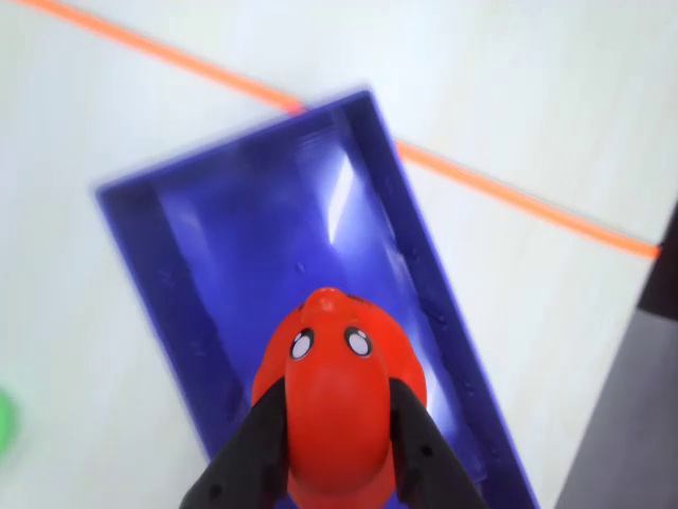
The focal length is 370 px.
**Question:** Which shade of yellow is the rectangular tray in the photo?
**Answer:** The tray isn't yellow; it is blue.

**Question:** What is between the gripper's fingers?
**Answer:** A red object with cartoon-like eyes

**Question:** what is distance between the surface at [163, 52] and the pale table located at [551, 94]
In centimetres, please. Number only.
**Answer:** 24.6

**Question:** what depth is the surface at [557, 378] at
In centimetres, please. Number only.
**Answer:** 22.4

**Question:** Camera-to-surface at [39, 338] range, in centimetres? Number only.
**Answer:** 20.2

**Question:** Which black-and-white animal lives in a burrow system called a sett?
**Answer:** The badger

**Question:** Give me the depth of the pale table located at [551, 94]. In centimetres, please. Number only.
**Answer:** 24.0

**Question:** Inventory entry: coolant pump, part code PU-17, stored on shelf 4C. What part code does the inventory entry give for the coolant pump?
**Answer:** The coolant pump's part code is PU-17.

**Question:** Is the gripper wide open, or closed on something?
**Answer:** Closed on something

